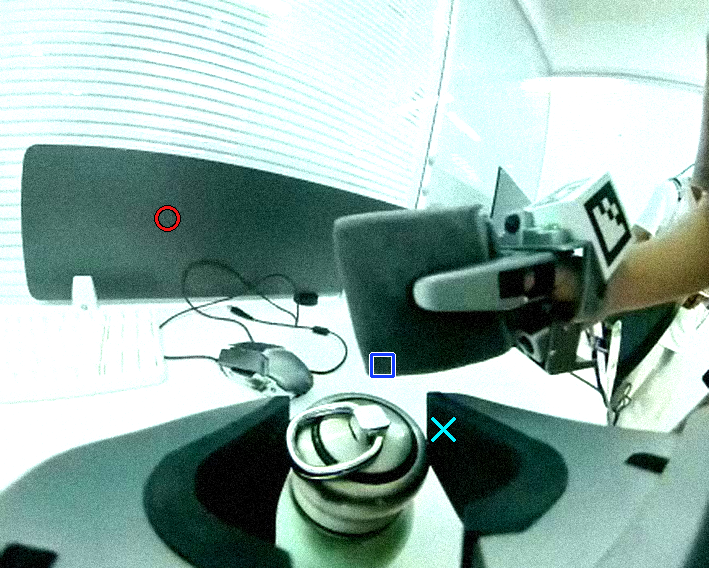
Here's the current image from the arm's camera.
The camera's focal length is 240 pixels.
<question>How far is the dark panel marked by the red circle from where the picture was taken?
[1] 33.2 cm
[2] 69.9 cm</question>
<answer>[1]</answer>
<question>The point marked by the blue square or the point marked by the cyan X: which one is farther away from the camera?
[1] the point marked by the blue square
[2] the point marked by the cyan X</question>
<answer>[1]</answer>
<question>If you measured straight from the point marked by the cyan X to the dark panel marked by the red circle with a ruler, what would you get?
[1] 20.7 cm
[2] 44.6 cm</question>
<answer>[2]</answer>
